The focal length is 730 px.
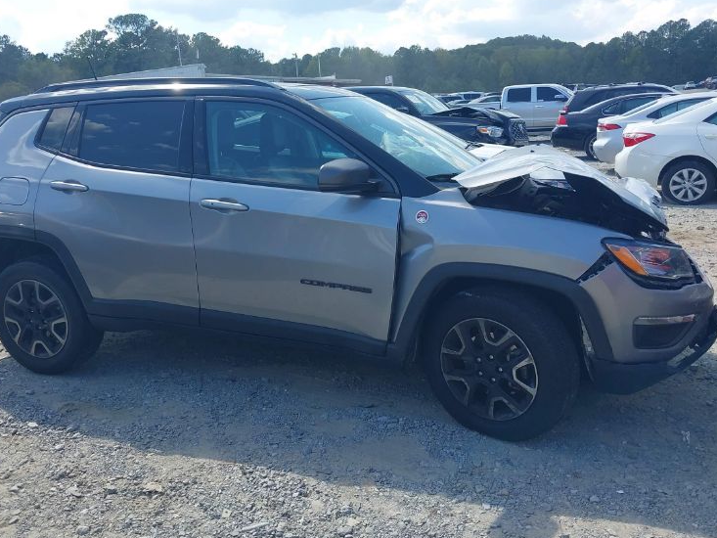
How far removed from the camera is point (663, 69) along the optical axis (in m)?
58.5

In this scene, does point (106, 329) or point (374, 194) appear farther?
point (106, 329)

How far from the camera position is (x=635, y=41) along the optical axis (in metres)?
60.1

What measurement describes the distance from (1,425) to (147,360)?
1.13 metres

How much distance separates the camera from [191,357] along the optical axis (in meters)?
5.16

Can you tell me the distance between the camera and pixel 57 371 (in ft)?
15.9

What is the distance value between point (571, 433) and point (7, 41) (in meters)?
55.0

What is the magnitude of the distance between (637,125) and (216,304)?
343 inches

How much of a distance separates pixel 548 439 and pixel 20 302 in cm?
343

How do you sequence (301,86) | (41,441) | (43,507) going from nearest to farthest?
(43,507) < (41,441) < (301,86)

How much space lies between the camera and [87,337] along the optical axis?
4802 mm

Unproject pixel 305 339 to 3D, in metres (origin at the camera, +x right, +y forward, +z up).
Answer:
(-0.30, 4.16, -0.40)

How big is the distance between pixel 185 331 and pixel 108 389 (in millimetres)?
690

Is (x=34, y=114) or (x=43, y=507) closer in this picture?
(x=43, y=507)

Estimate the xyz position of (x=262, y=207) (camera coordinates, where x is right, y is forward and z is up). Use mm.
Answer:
(-536, 4066, 342)

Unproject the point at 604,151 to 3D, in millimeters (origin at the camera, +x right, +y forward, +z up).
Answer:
(4502, 13469, 2156)

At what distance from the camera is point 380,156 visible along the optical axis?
3991mm

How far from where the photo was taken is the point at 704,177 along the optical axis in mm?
10384

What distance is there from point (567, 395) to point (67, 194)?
3.21m

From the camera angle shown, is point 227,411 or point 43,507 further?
point 227,411

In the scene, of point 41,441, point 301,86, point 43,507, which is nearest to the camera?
point 43,507

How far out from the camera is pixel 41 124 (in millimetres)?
4837

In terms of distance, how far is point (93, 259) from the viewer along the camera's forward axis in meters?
4.54
